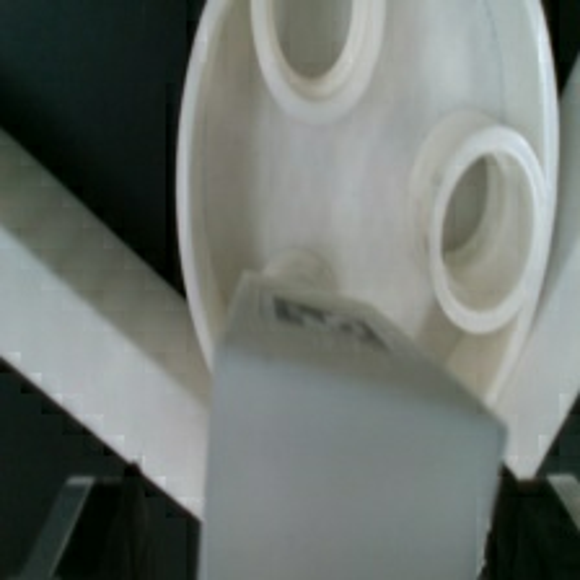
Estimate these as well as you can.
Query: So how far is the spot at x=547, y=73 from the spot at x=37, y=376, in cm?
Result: roughly 14.4 cm
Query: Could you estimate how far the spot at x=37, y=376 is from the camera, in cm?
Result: roughly 11.3 cm
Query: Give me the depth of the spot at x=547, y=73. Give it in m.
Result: roughly 0.107 m
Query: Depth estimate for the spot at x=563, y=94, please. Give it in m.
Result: roughly 0.132 m
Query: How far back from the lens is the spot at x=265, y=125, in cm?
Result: roughly 12.8 cm
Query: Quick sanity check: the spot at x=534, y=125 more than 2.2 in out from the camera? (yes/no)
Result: yes
